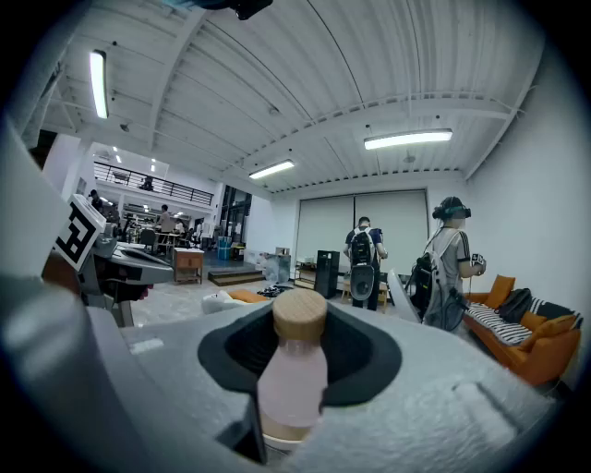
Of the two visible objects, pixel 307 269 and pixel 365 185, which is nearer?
pixel 365 185

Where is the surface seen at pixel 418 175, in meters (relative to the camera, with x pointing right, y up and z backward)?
(2.886, 1.354, -2.518)

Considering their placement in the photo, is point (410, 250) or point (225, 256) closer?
point (410, 250)

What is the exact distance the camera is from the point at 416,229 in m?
2.667

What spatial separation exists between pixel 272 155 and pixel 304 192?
6.069 ft

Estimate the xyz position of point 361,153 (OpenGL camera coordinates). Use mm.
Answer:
(1299, 1579, -2427)

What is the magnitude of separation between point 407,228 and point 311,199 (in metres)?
2.931

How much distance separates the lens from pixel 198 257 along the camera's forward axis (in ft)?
9.558

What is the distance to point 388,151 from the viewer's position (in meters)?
2.189

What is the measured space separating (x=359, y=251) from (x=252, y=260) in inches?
172.81

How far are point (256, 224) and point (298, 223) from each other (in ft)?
6.629

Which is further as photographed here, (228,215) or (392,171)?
(228,215)

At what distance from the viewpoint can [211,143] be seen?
229.8 centimetres

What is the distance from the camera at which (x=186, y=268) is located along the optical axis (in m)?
2.809

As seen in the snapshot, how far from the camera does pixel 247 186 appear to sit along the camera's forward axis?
4303mm

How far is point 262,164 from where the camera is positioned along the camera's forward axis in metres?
3.150

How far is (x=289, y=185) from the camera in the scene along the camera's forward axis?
14.197 feet

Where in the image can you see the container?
(294,375)

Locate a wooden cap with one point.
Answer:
(300, 316)
